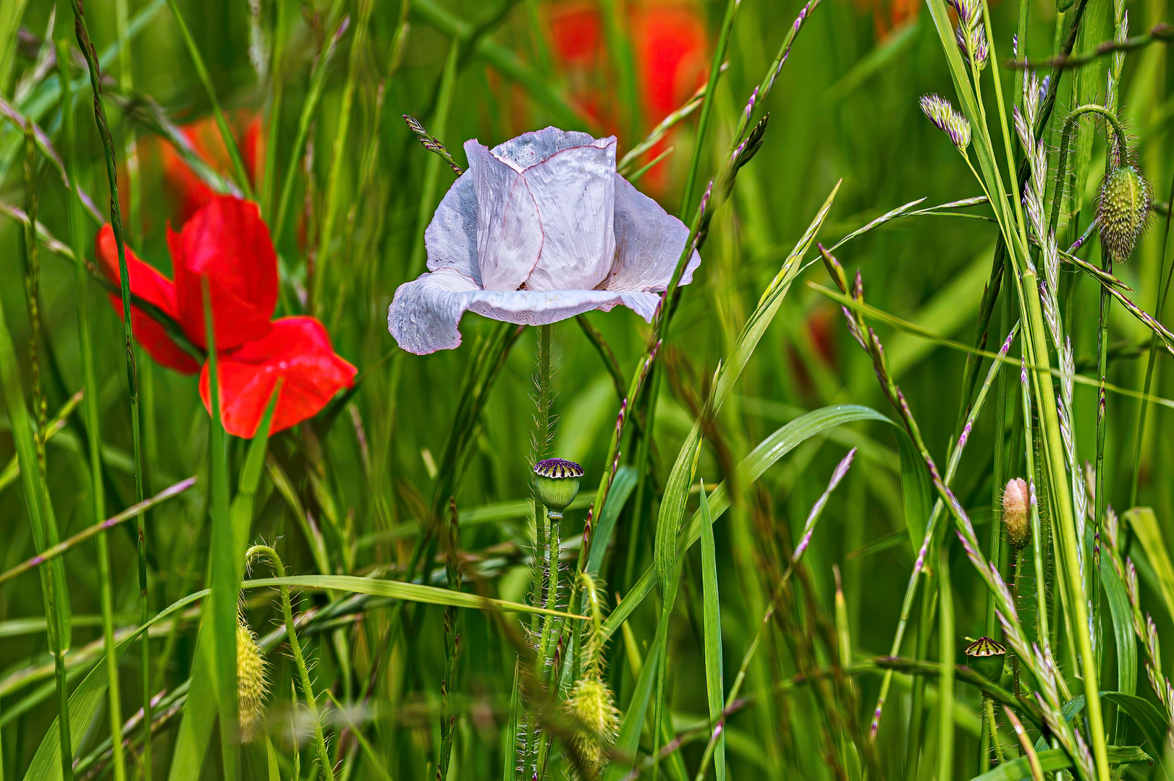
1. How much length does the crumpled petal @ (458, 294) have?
The overall length of the crumpled petal @ (458, 294) works out to 5.5 centimeters.
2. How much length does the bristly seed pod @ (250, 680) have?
The overall length of the bristly seed pod @ (250, 680) works out to 2.4 centimeters.
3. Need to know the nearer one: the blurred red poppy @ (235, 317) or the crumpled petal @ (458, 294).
Between the blurred red poppy @ (235, 317) and the crumpled petal @ (458, 294), the lens is nearest to the crumpled petal.
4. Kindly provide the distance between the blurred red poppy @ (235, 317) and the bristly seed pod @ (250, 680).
The distance separating the blurred red poppy @ (235, 317) and the bristly seed pod @ (250, 680) is roughly 12.6 centimeters.
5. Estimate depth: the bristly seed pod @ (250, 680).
The z-distance from the camera to the bristly seed pod @ (250, 680) is 21.9 centimeters.
